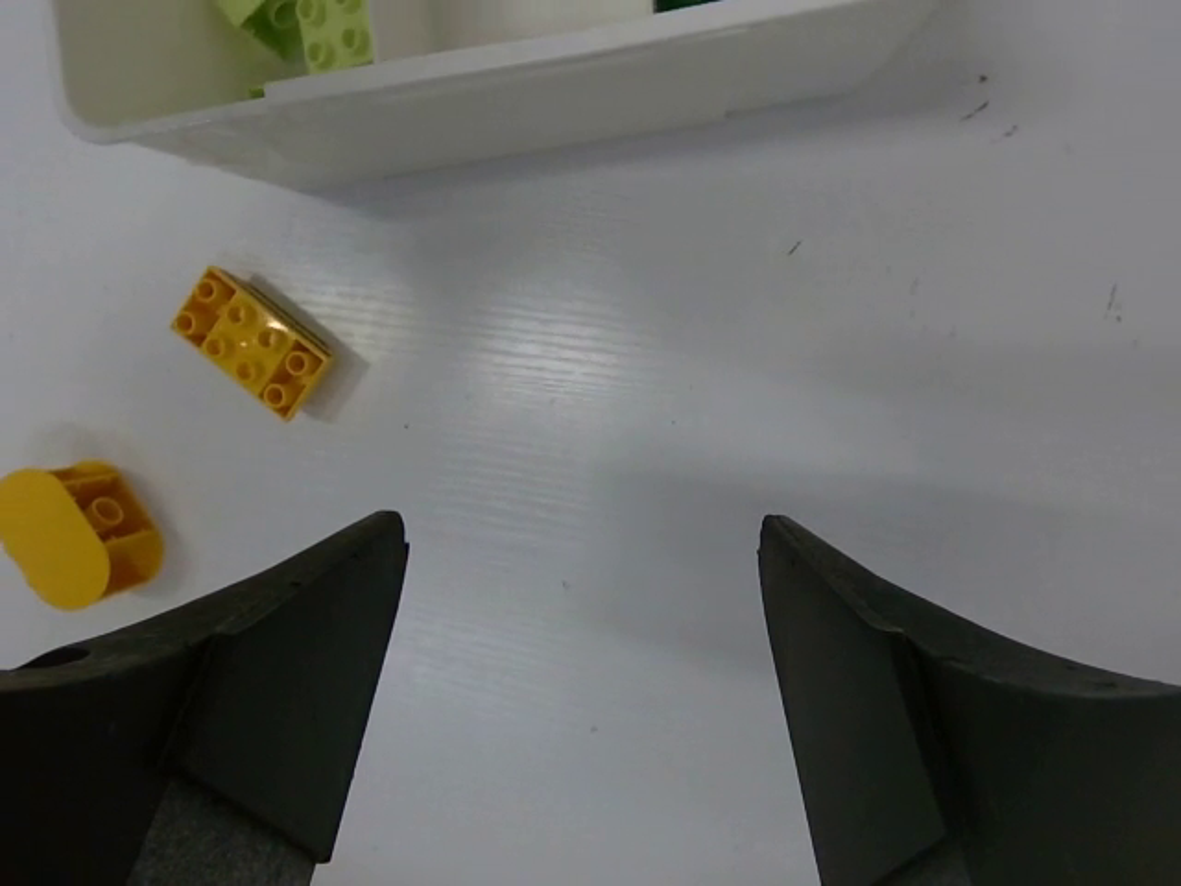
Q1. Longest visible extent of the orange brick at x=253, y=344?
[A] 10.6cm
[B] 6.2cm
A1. [B]

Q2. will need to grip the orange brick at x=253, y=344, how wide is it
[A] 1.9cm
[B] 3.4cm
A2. [B]

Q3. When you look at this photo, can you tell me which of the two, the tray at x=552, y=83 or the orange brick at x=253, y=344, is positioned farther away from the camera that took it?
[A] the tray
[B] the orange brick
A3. [B]

